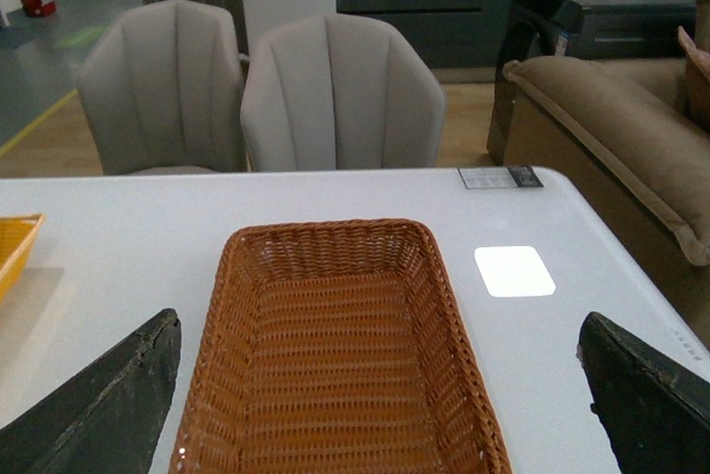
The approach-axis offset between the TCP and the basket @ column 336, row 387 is 0.24 m.
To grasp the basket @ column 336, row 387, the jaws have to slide left.
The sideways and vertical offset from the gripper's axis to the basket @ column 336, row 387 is 0.01 m left and 0.31 m down.
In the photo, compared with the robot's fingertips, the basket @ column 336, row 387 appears lower.
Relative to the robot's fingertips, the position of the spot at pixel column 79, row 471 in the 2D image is lower.
